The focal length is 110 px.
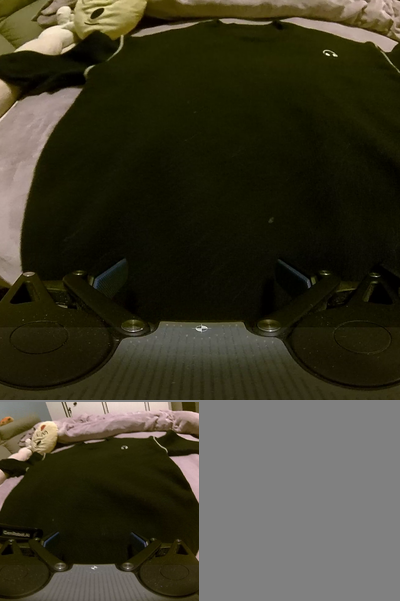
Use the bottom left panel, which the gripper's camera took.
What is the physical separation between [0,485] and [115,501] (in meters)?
0.74

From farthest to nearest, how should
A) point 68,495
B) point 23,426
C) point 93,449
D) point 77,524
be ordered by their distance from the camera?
point 23,426 → point 93,449 → point 68,495 → point 77,524

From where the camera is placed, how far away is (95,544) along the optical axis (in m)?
0.17

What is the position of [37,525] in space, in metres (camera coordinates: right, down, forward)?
(-0.137, 0.054, 0.225)

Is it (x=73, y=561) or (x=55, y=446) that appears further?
(x=55, y=446)

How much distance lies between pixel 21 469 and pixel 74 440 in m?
0.38

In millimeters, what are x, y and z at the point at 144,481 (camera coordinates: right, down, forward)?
(94, -42, 224)

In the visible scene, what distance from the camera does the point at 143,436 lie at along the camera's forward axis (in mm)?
526

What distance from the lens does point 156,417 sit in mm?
533

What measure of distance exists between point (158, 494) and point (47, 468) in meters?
0.40

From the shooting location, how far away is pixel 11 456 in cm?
62.1

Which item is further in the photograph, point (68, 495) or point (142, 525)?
point (68, 495)

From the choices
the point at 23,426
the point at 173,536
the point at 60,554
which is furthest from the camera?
the point at 23,426

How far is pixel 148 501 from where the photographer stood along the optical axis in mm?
187

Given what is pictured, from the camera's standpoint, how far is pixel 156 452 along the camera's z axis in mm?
315

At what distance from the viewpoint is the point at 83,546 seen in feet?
0.57

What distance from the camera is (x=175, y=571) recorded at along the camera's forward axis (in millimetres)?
43

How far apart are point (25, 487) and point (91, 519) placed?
11.77 inches

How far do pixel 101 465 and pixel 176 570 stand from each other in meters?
0.32

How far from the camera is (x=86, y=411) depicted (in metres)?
1.76

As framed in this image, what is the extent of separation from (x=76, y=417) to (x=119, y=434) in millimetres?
639

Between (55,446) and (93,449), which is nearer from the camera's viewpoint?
(93,449)

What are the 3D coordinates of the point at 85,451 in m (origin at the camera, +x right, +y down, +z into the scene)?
(-0.062, -0.234, 0.490)
